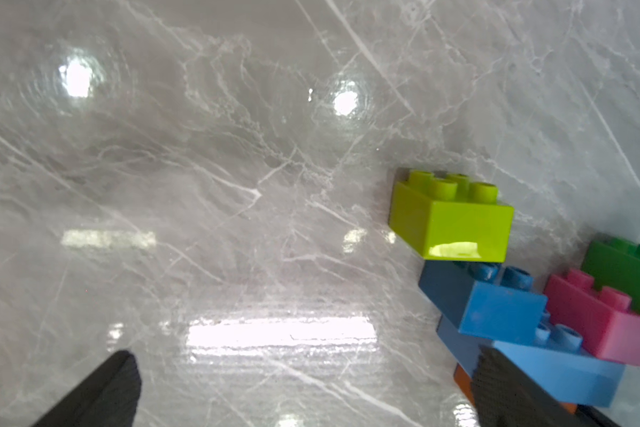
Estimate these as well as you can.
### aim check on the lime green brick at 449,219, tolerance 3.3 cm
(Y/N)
N.

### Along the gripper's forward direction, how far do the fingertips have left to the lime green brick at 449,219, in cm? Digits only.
3.9

